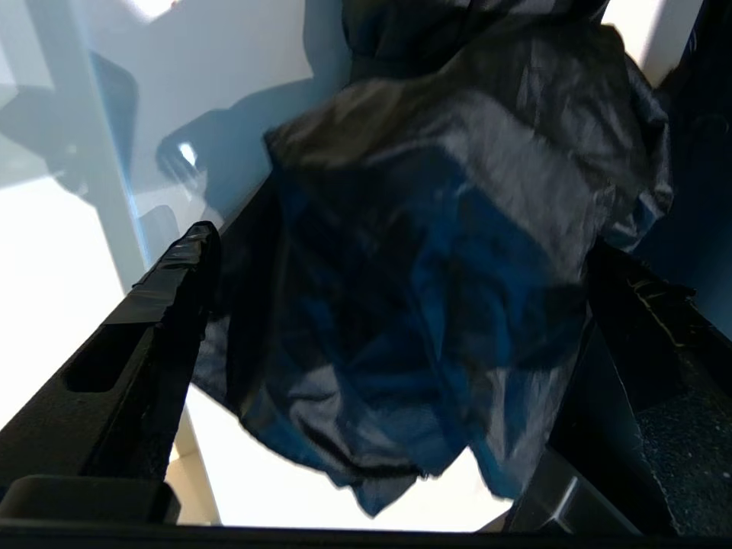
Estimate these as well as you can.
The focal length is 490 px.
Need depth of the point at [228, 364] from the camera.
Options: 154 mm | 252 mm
154 mm
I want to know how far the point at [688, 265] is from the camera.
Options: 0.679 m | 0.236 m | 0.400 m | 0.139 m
0.400 m
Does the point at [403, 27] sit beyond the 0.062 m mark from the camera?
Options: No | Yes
Yes
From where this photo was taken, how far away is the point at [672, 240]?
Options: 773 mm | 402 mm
402 mm
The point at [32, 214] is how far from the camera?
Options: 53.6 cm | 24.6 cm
24.6 cm
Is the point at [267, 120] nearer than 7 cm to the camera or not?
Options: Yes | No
No
